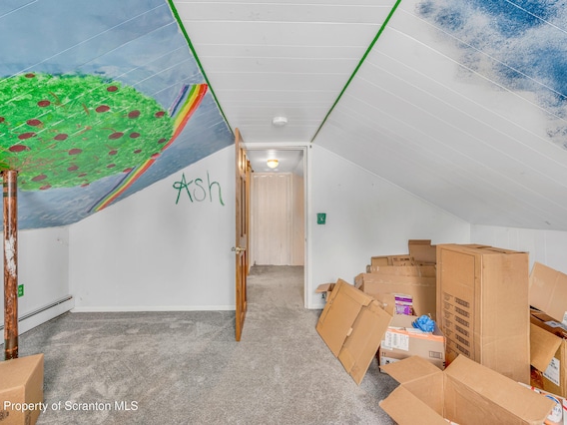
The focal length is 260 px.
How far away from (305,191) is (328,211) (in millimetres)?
372

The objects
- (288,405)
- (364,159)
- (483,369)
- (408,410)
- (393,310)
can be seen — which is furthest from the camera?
(364,159)

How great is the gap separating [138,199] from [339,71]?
2.70m

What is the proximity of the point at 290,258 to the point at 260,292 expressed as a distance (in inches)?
71.4

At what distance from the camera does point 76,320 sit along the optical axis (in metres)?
2.81

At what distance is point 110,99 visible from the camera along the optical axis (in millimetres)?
1391

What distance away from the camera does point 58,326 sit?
265 cm

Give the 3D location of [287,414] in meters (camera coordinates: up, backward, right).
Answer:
(-1.21, -1.52, 0.03)

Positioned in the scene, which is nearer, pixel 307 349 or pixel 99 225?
pixel 307 349

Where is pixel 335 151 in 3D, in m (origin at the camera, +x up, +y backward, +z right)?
(0.72, -2.99, 0.62)

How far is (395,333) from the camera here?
187cm

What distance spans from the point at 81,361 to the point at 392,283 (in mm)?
2807

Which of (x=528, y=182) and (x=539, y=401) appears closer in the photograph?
(x=539, y=401)

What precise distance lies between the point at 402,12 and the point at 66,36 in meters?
1.32

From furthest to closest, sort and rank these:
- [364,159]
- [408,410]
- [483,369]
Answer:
[364,159], [483,369], [408,410]

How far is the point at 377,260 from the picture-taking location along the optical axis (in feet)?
9.95

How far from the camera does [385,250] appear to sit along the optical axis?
310cm

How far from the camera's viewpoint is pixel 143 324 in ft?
8.90

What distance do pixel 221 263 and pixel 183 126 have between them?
1.74 m

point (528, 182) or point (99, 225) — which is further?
point (99, 225)

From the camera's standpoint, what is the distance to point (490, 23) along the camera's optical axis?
2.97 ft

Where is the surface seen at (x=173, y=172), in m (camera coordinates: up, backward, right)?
(0.48, -3.04, -1.31)

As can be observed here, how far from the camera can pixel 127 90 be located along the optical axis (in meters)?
1.40
